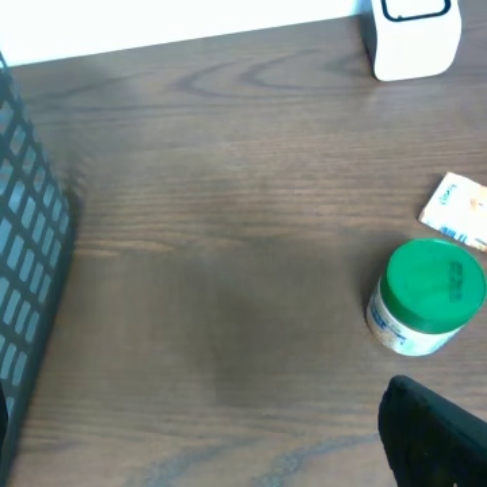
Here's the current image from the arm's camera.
What does the green-lidded jar at (428, 296) measure lengthwise?
=> 9.6 centimeters.
Distance of the green-lidded jar at (428, 296) from the lens?
=> 30.4 centimeters.
